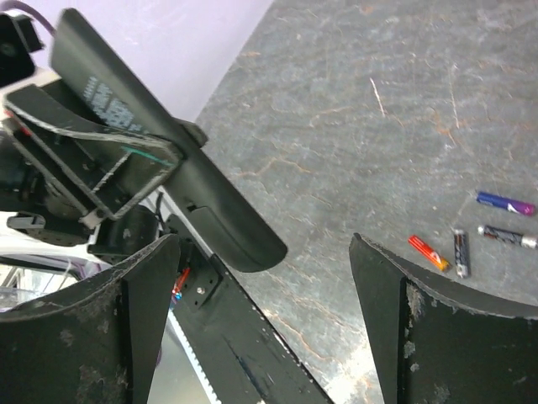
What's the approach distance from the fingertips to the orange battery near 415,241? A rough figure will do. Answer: 9 cm in the pointing direction.
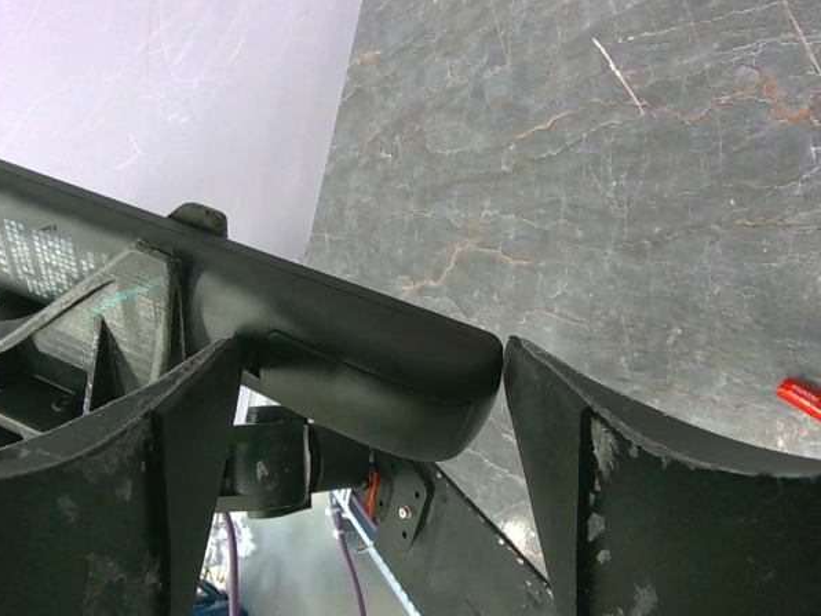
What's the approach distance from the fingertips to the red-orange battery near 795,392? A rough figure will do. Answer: 3 cm in the pointing direction.
